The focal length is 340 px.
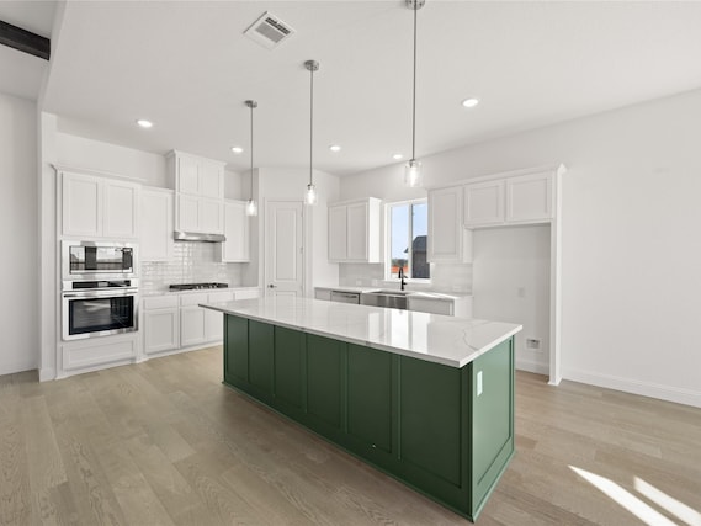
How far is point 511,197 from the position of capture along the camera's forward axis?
12.5 feet

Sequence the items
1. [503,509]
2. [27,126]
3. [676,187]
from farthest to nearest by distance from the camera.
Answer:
[27,126] → [676,187] → [503,509]

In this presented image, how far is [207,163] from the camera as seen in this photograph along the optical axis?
16.9 ft

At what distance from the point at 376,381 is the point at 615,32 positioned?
279cm

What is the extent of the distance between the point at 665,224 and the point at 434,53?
271 centimetres

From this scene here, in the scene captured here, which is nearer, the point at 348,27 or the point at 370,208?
the point at 348,27

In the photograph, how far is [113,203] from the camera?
399cm

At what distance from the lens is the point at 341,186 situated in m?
6.17

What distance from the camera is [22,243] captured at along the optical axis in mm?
3789

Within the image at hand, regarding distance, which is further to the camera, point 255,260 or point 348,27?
point 255,260

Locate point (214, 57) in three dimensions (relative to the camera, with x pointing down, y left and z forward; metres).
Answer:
(-1.58, 1.04, 2.57)

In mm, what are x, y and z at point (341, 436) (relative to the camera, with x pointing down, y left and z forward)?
(1193, 61, 2312)

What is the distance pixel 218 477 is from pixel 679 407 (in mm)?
3873

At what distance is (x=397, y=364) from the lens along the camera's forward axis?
6.56 feet

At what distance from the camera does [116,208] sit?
4012 millimetres

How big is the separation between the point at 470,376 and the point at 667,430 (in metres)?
2.17

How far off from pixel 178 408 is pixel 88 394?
105cm

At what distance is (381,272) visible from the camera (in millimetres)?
5527

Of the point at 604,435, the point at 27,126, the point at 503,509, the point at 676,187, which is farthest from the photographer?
the point at 27,126

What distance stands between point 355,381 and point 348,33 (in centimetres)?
235

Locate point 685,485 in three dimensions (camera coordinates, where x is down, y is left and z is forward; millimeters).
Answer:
(1302, -1955, 1994)

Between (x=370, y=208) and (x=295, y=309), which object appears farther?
(x=370, y=208)

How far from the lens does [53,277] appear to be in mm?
3614
